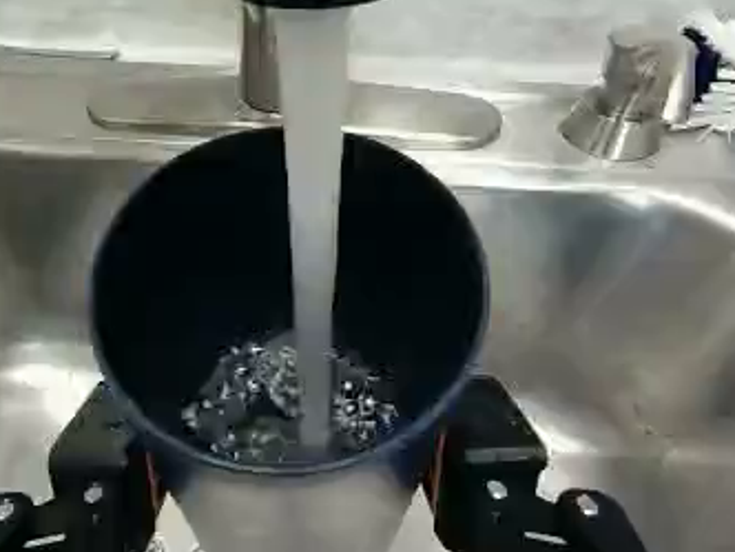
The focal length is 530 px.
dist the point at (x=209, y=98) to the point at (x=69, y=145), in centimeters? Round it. 9 cm
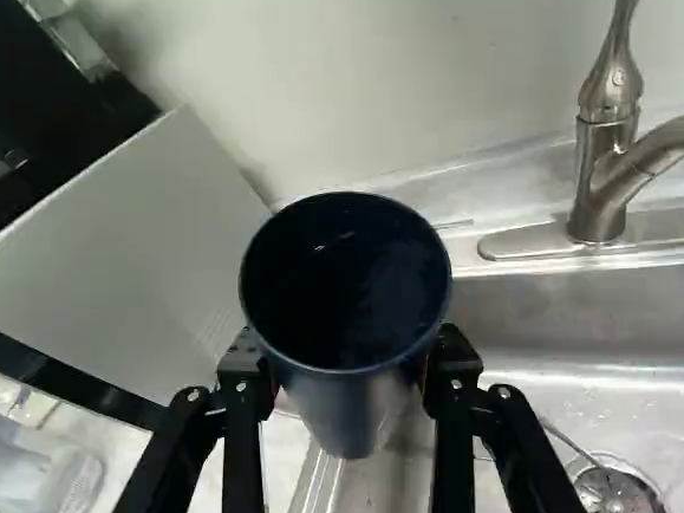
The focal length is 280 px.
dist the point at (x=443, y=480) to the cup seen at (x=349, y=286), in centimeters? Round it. 10 cm
